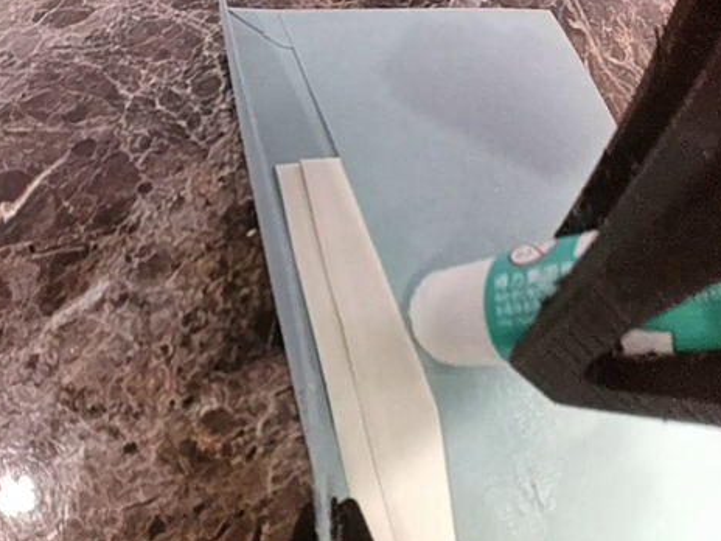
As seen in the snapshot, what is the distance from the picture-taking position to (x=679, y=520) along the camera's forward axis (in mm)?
112

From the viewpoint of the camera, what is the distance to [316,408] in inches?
4.21

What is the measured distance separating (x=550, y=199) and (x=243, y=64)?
3.51 inches

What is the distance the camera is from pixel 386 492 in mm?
103

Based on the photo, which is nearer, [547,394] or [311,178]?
[547,394]

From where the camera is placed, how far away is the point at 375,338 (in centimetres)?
11.3

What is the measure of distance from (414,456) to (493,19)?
134 mm

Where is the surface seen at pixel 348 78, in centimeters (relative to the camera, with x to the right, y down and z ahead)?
(-0.3, -5.1, 13.6)

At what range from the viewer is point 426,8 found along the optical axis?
0.505 ft

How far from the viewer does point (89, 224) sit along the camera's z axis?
0.112 m

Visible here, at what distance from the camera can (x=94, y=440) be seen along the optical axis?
0.319 feet

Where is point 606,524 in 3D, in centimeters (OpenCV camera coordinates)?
(5.9, 6.1, 10.9)

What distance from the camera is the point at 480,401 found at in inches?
4.45

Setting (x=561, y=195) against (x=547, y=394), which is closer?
(x=547, y=394)

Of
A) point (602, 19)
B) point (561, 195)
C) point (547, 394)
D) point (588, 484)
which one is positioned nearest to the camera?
point (547, 394)

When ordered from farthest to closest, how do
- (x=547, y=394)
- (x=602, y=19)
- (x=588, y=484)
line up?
(x=602, y=19) > (x=588, y=484) > (x=547, y=394)

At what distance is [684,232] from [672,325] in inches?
1.38

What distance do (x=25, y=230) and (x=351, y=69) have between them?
9.4 cm

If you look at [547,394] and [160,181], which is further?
[160,181]

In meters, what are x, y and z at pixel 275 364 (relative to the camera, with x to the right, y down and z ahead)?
(-0.018, 0.020, 0.110)

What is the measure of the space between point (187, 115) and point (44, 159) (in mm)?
39

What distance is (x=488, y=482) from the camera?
10.7 centimetres

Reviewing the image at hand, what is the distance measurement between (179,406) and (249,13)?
110mm
